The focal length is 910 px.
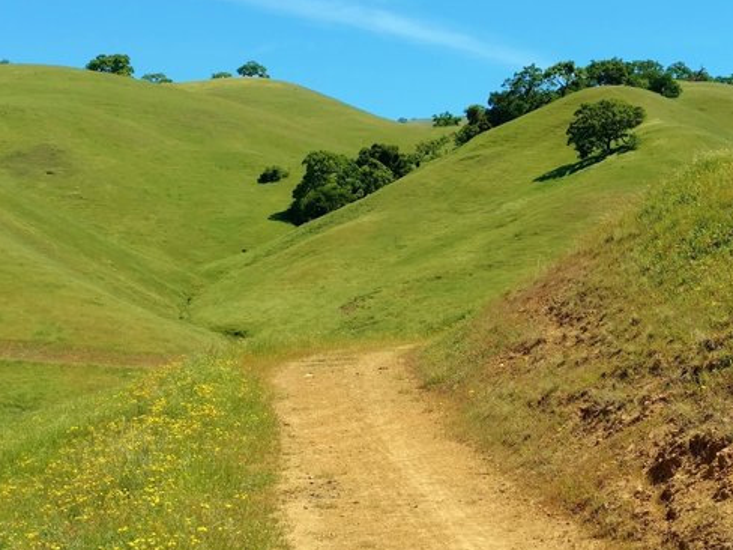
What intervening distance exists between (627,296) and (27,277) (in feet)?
171

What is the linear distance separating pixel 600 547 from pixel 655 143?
69.5 meters

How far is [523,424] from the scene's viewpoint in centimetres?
1821

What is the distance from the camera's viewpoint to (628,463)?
14.0m

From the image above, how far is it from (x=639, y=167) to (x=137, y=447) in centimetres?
5899

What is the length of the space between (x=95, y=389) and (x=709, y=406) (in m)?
40.5

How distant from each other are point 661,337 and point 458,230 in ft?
185

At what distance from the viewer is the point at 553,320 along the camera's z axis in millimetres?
23621

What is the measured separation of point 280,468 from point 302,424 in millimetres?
4349

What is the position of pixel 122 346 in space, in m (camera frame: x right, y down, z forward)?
(-14.55, 4.27, 55.64)

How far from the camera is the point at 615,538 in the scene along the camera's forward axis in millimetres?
12282

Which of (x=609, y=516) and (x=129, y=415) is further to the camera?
(x=129, y=415)

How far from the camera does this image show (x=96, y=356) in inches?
2132

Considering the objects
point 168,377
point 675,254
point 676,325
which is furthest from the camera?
point 168,377

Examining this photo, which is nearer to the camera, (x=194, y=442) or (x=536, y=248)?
(x=194, y=442)

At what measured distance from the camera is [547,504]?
14233 millimetres

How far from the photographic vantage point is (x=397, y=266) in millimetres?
69067

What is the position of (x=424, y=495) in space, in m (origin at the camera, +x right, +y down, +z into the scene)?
(0.99, 3.75, 15.47)

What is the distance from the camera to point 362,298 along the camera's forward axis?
204 ft

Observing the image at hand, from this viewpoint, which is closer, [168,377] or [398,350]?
[168,377]

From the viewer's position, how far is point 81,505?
15809mm

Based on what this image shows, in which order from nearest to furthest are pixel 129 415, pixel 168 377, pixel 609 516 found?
pixel 609 516 < pixel 129 415 < pixel 168 377

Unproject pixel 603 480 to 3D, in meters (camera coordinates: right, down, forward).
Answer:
(3.72, 3.22, 14.08)
